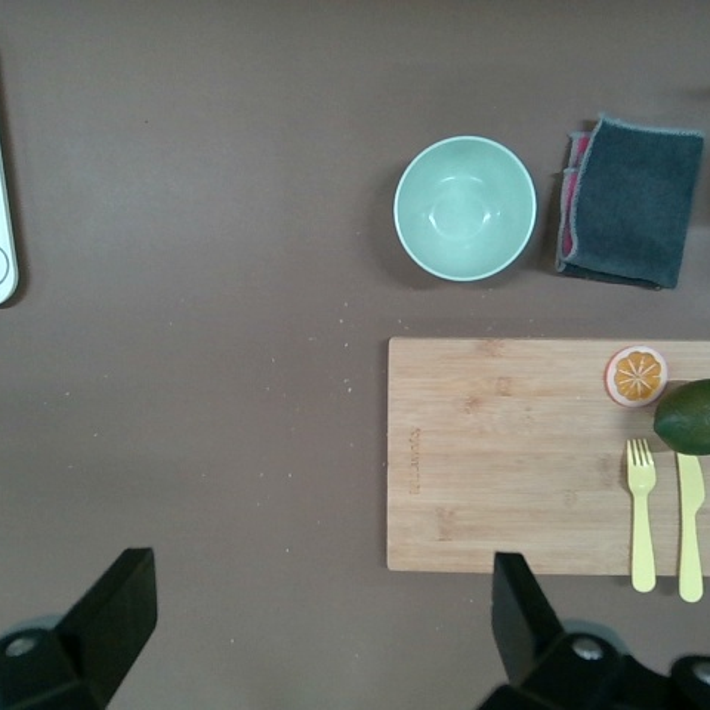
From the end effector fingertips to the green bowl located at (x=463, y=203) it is 0.422 m.
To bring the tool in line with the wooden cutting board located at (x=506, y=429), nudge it right.
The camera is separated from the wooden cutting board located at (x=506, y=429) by 0.554 m.
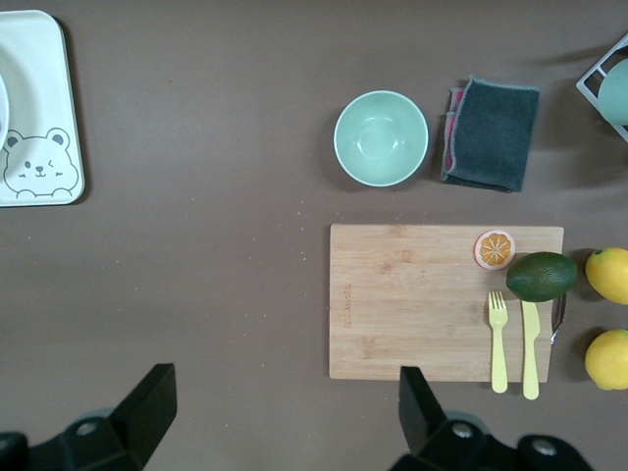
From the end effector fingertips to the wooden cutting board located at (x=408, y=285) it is 0.417 m.
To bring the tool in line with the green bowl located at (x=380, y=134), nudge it right.
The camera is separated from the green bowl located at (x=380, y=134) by 0.522 m.
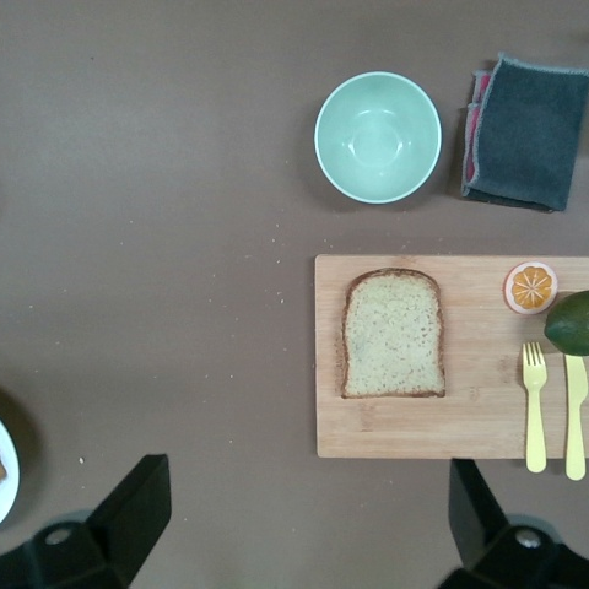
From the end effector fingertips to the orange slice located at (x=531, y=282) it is 0.413 m.
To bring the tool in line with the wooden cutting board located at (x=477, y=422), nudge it right.
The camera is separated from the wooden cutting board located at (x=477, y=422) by 0.548 m.
